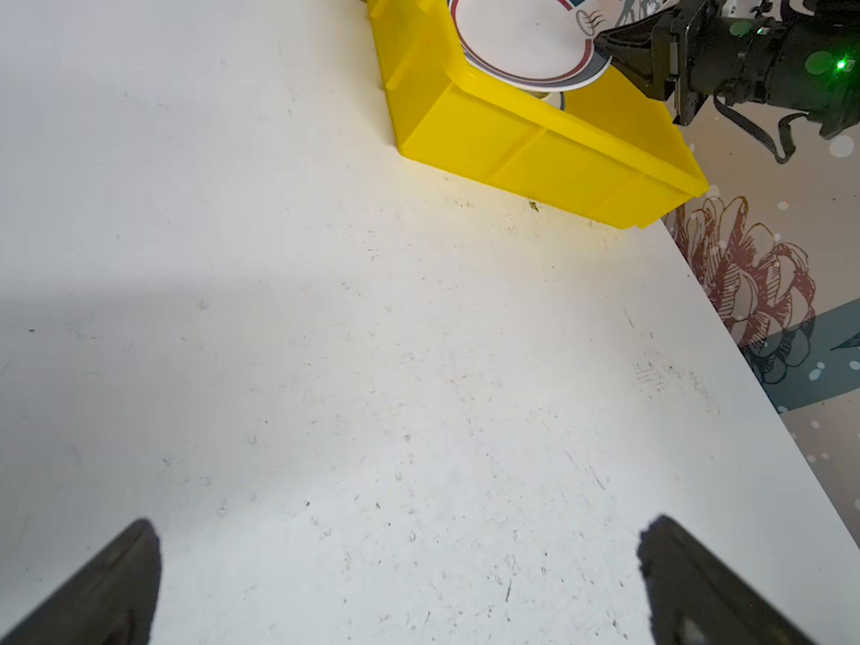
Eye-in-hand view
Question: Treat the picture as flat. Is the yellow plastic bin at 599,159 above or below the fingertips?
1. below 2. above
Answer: 2.

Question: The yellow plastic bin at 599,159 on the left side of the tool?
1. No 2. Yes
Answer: 1.

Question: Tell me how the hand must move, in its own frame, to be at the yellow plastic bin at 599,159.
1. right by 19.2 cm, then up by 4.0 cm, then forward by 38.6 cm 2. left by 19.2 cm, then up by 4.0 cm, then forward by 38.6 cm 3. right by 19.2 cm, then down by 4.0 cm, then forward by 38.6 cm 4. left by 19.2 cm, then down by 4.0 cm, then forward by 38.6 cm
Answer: 3.

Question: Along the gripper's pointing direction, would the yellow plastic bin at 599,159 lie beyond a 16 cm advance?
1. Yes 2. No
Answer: 1.

